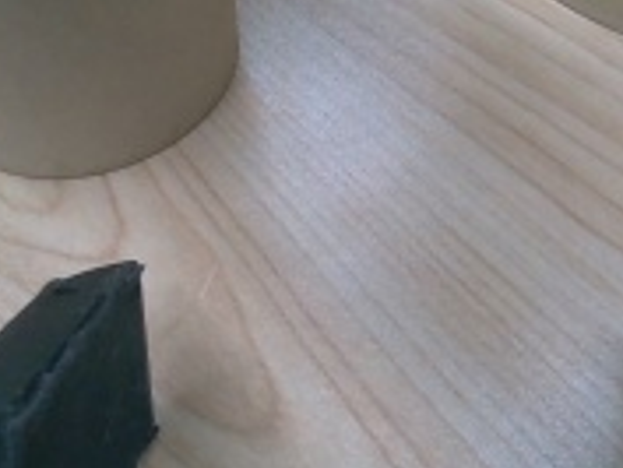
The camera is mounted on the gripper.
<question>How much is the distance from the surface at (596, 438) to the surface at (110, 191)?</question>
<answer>Approx. 0.080 m</answer>
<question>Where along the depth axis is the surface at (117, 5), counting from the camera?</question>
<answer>Approx. 0.098 m</answer>
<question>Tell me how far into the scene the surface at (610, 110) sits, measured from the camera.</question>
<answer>Approx. 0.126 m</answer>
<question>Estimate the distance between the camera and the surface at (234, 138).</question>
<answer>Approx. 0.127 m</answer>
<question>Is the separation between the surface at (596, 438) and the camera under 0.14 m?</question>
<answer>Yes</answer>
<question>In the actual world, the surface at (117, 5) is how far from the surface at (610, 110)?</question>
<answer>Approx. 0.080 m</answer>
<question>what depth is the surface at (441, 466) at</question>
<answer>Approx. 0.098 m</answer>
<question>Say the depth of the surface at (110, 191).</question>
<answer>Approx. 0.123 m</answer>
